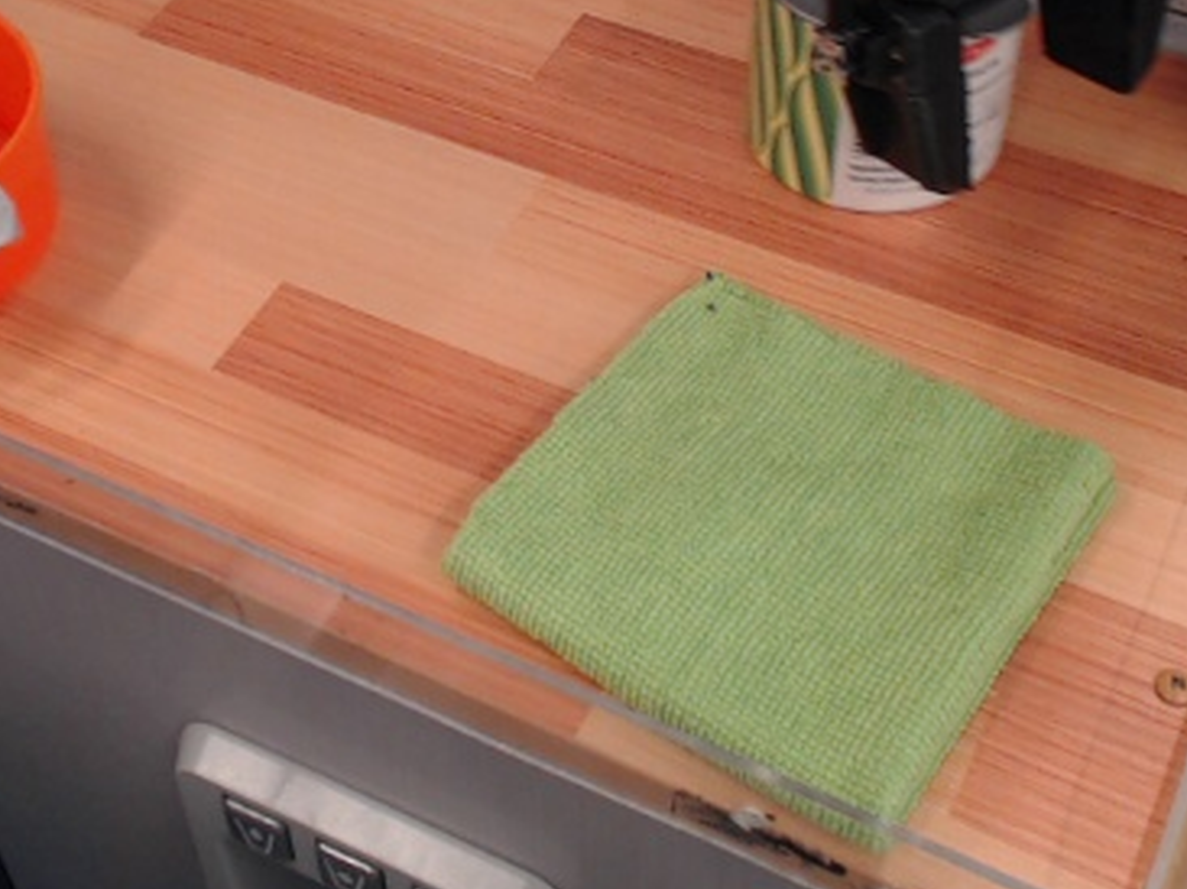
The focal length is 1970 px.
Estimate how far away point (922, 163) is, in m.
0.43
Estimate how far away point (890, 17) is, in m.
0.41
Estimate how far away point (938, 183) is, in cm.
43.2
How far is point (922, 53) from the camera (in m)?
0.41
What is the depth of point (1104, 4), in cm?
45.2
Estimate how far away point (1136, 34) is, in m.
0.45
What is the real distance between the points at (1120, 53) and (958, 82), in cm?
5.9
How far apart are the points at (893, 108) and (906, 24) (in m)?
0.04
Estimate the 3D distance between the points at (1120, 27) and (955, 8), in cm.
5.3
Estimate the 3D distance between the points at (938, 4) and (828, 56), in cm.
2.5
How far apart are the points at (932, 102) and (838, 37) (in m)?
0.03
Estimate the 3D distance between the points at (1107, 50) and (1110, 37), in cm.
0.4
